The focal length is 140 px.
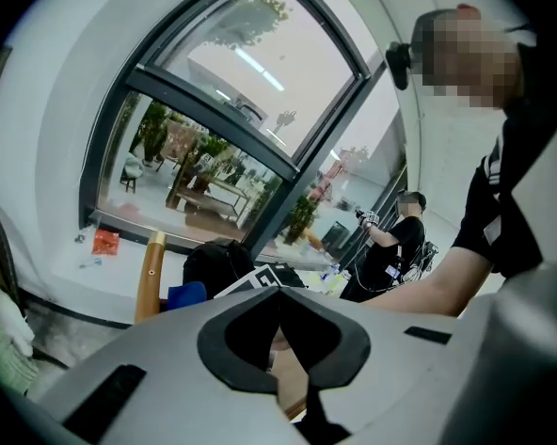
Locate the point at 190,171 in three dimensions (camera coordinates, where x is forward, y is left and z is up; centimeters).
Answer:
(57.0, 40.5, 23.4)

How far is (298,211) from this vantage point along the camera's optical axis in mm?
1046

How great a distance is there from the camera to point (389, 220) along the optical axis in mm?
2141

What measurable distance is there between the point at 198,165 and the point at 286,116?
47.9cm

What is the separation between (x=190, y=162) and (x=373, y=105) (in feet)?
4.077

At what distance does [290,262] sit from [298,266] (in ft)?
0.525

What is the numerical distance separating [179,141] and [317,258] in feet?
5.630

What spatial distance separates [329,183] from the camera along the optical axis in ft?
3.417

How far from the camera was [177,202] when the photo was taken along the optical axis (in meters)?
0.615

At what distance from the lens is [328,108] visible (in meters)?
0.645

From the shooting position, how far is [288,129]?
0.630 m

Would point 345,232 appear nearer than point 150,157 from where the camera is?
No

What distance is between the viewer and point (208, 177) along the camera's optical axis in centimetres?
62.1

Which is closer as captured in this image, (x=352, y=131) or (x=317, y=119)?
(x=317, y=119)

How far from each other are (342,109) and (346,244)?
176.5 centimetres

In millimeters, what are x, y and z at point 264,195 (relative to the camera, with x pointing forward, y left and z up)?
(817, 79, 160)

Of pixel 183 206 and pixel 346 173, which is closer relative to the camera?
pixel 183 206

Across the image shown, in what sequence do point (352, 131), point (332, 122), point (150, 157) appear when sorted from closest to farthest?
point (150, 157)
point (332, 122)
point (352, 131)

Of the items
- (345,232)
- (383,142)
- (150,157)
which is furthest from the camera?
(345,232)

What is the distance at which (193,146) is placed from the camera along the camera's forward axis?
0.516 m

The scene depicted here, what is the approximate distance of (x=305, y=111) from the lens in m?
0.611

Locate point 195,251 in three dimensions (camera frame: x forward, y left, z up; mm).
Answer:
(594, 383, -137)

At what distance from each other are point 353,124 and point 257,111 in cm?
68.4
